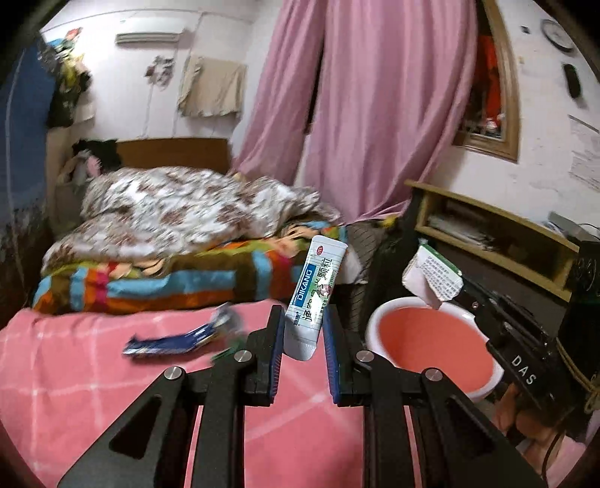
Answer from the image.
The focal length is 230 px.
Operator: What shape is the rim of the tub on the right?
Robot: Round
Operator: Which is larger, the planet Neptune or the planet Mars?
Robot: Neptune
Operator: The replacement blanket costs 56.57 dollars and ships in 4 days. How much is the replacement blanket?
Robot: The replacement blanket costs 56.57 dollars.
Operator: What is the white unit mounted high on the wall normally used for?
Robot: Cooling a room
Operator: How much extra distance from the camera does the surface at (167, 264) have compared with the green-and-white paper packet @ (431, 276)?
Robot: The surface at (167, 264) is farther by 41.8 centimetres.
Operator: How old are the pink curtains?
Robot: Can't tell from the photo
